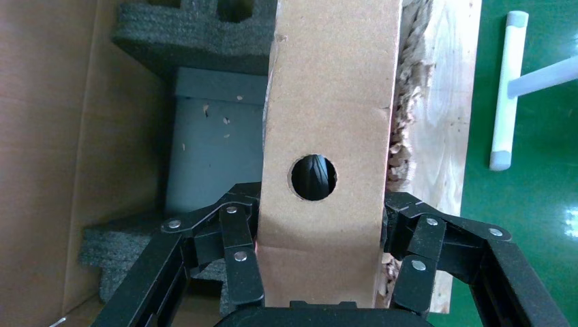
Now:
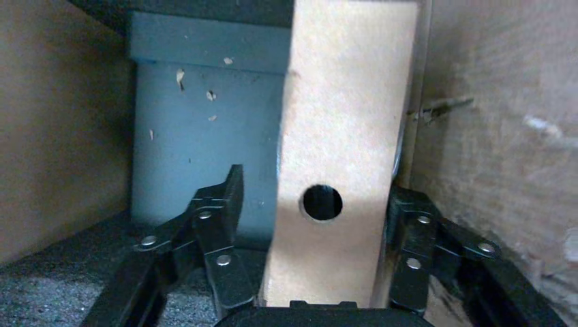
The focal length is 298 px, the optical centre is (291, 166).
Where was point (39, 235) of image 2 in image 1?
[108, 211]
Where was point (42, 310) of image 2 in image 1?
[116, 253]
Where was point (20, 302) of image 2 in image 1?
[102, 247]
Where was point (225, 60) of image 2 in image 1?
[238, 97]
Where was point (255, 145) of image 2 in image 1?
[256, 155]
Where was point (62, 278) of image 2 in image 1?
[129, 233]
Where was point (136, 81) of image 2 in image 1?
[176, 110]
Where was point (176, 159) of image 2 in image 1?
[200, 164]
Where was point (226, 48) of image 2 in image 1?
[239, 89]
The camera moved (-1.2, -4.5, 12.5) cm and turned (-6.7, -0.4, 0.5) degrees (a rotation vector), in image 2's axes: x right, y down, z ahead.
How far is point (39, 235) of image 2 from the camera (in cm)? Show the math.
Match in image 1: (108, 211)
Lens distortion: small
With the camera's turn undone = (108, 211) rotated by (6.7, 0.4, -0.5) degrees = (113, 177)
Parallax in x = 113 - 39 = 74 px
Pixels from centre = 113 - 291 = -178 px
Depth = (focal length × move right - pixels from centre × move ahead) / parallax = (298 × (-1.2) - (-178) × 12.5) / 74 = (-357.6 - (-2225)) / 74 = 1867.4 / 74 = 25.2 cm
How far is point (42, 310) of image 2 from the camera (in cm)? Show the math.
Match in image 1: (116, 253)
Lens distortion: small
With the camera's turn undone = (116, 253) rotated by (6.7, 0.4, -0.5) degrees = (124, 217)
Parallax in y = 217 - 310 = -93 px
Pixels from centre = 217 - 166 = 51 px
Depth = (focal length × move down - pixels from centre × move ahead) / parallax = (298 × (-4.5) - 51 × 12.5) / (-93) = (-1341 - 637.5) / (-93) = -1978.5 / (-93) = 21.3 cm
